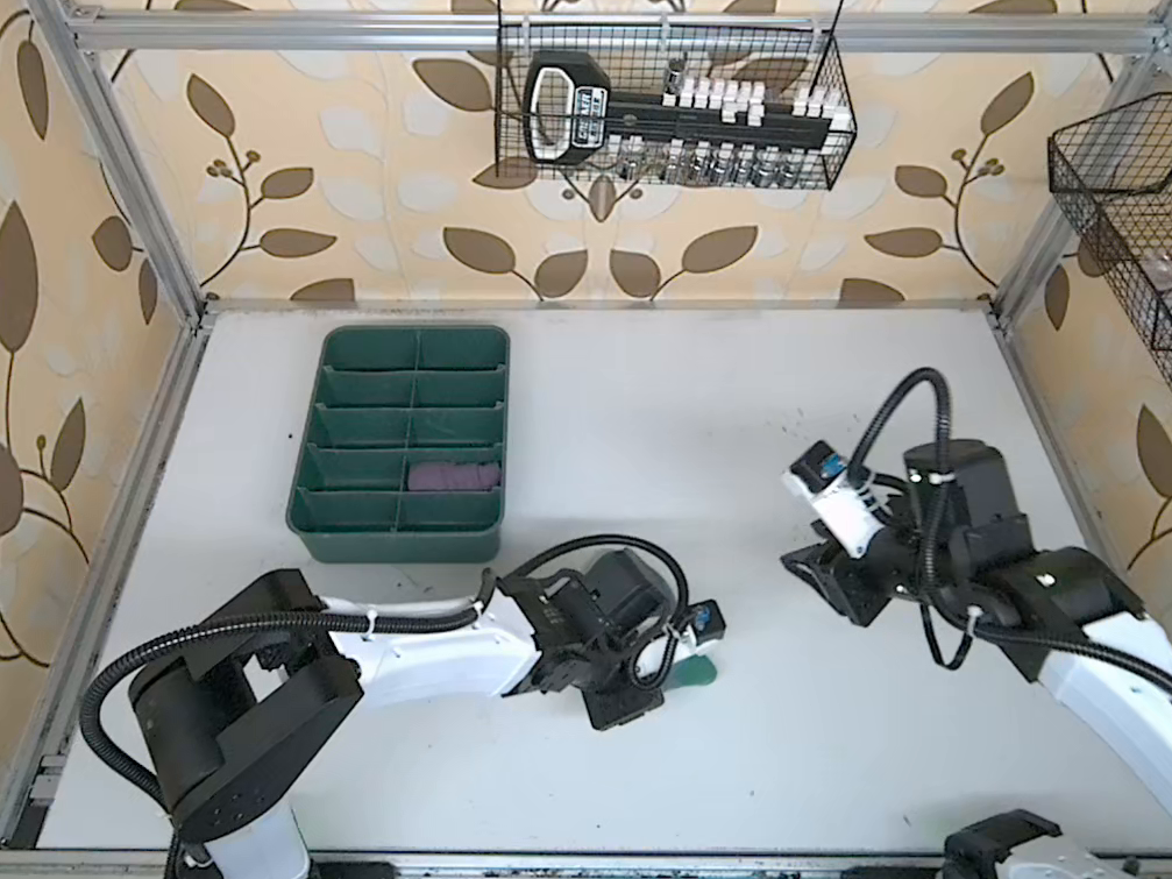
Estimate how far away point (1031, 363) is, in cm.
122.1
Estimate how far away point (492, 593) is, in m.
0.625
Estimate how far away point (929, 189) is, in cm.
110.8
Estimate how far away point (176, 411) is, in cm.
114.0
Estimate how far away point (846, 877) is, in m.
0.780
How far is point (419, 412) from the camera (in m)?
1.032
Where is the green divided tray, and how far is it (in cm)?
(402, 461), 98.2 cm
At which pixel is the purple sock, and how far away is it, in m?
(428, 475), 0.982 m
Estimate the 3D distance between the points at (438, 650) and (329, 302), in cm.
81.4
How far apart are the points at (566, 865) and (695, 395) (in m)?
0.591
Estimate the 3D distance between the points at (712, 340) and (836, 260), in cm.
20.3
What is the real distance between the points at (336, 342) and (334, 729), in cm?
67.9
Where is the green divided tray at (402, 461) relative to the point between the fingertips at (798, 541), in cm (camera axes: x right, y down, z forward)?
-40.2, -6.1, 18.1
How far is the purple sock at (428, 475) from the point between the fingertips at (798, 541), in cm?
41.5
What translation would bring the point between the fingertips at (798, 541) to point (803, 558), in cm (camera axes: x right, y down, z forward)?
-2.0, 0.0, -8.0
